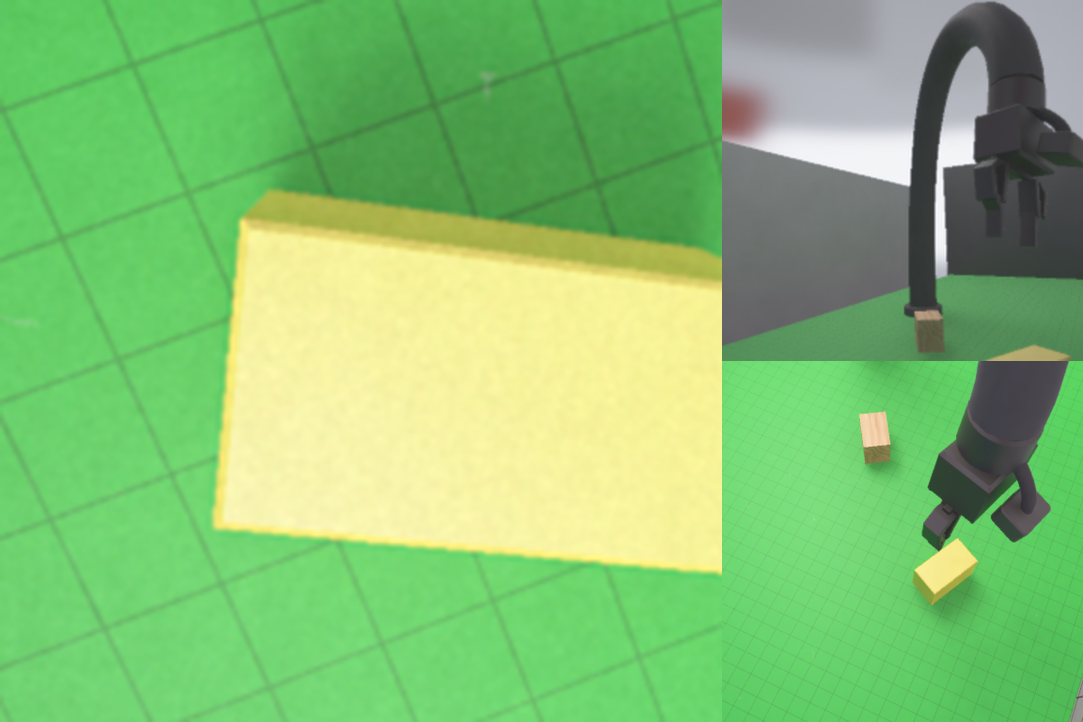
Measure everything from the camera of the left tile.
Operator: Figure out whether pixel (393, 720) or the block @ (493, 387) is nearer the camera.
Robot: The block @ (493, 387)
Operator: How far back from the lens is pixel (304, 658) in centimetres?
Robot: Approx. 26.5 cm
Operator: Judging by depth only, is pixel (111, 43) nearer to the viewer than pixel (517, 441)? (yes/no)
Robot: No
